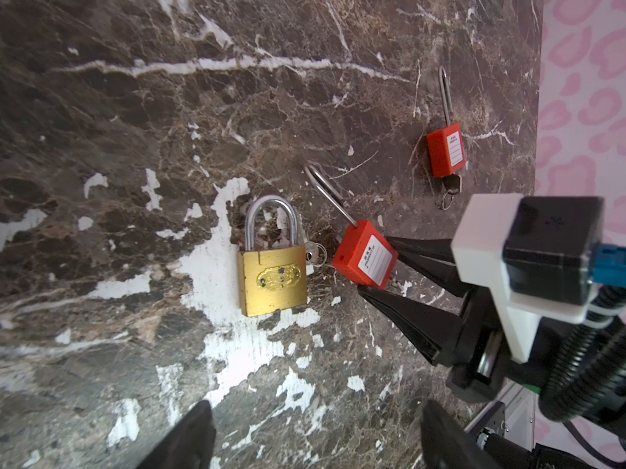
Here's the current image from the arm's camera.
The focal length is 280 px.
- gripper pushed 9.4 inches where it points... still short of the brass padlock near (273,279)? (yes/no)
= no
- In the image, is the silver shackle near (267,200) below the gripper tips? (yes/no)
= no
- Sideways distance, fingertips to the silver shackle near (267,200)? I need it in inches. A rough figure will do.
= left: 1
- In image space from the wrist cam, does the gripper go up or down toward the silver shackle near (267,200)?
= up
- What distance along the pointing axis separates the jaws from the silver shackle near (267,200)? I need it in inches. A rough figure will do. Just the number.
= 5
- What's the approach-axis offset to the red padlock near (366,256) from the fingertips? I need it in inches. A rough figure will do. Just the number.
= 5
